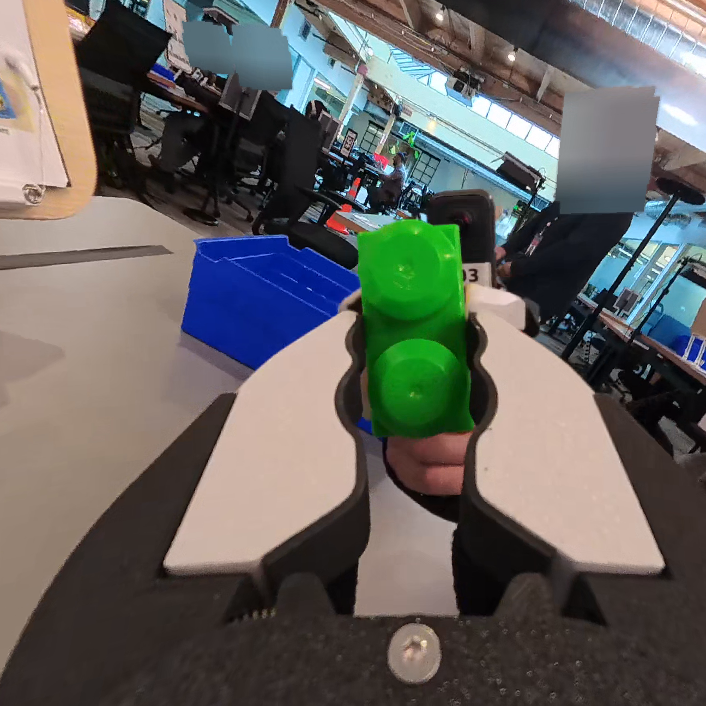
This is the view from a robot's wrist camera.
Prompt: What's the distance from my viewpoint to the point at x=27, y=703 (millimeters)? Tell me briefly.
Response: 56 mm, roughly.

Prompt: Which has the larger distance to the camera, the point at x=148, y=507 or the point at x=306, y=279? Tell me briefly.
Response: I'd go with the point at x=306, y=279.

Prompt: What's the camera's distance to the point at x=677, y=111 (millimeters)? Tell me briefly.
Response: Somewhere near 3298 mm.

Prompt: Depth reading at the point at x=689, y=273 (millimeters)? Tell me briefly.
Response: The depth is 2448 mm.

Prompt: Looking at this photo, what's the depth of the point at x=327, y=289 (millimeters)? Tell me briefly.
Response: 651 mm from the camera.

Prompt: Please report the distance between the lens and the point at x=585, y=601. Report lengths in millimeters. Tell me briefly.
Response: Roughly 57 mm.

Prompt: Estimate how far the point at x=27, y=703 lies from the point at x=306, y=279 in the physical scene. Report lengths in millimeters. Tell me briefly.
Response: Around 619 mm.

